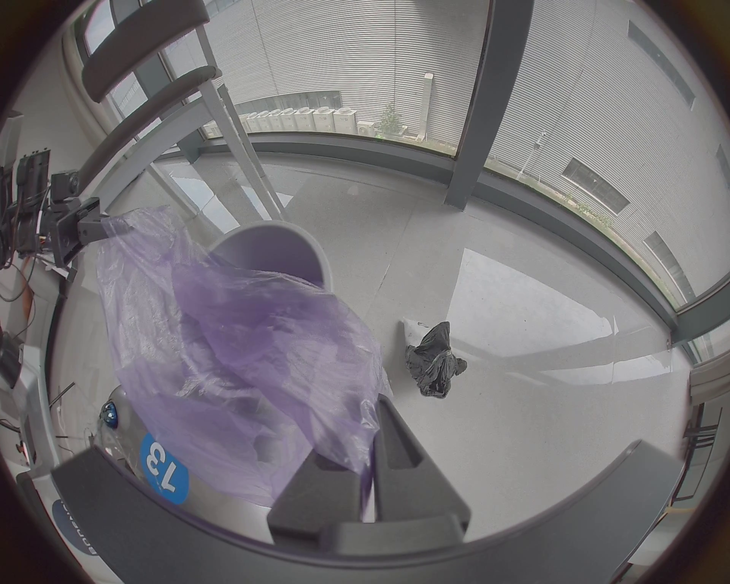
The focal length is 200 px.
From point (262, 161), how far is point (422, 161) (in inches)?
26.24

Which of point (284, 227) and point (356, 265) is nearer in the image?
point (284, 227)

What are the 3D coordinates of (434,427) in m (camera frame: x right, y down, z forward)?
(0.141, 0.268, 0.331)

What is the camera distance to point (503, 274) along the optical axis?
439 millimetres

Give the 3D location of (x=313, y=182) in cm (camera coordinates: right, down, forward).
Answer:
(-17.2, -37.5, 61.2)

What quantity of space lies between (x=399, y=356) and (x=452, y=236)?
34.1cm

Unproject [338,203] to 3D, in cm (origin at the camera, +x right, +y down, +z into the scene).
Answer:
(-7.4, -26.4, 56.1)

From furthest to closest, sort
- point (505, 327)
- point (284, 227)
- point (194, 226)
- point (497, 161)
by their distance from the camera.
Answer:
point (194, 226), point (497, 161), point (505, 327), point (284, 227)

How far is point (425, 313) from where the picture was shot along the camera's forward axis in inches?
16.57

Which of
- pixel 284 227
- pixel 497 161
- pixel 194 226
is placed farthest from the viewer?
pixel 194 226

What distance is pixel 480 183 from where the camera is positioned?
19.34 inches

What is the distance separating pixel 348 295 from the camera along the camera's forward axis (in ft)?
1.477

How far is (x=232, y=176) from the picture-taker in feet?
2.290

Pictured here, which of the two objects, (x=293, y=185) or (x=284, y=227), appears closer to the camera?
(x=284, y=227)

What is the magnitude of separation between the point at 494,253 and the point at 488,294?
123 millimetres

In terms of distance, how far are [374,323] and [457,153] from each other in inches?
22.61

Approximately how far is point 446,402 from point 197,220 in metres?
1.003

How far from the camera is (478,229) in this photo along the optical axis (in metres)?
0.493

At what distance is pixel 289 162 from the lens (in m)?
0.673

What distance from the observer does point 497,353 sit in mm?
373

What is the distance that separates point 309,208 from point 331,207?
7.0cm

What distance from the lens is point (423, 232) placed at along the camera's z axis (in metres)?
0.500
